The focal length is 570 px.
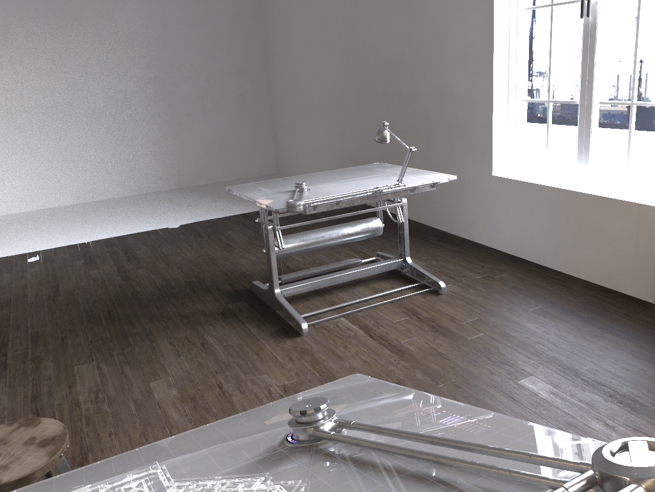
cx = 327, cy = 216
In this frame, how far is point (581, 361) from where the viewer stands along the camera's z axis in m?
2.86

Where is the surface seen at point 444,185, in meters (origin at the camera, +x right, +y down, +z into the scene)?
(1.04, -0.27, 5.04)

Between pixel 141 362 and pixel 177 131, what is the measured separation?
5.12 metres

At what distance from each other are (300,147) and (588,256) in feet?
14.9

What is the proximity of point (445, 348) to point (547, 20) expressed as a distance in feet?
22.1

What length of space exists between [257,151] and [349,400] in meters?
7.15

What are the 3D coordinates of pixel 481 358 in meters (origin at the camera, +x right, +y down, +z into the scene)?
(0.80, 0.74, 2.95)

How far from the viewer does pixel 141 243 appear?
542 cm

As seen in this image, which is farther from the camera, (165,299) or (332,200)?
(165,299)

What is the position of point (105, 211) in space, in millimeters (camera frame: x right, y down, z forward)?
(-2672, -56, 6810)

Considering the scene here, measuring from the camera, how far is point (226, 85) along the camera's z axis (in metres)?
7.95

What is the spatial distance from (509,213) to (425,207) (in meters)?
1.08

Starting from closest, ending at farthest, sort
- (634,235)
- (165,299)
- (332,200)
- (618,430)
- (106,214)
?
(618,430)
(332,200)
(634,235)
(165,299)
(106,214)

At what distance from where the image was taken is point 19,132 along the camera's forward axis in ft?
22.6

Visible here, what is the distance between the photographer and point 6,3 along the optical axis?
6.58 meters

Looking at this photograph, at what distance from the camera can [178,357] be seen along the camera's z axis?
3181mm

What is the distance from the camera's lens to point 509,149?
176 inches

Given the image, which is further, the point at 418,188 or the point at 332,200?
the point at 418,188

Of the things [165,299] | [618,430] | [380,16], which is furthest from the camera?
[380,16]

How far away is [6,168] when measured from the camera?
6.91m

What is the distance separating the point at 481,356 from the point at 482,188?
1956 millimetres

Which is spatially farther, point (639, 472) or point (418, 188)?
point (418, 188)

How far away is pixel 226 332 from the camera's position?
11.3 feet
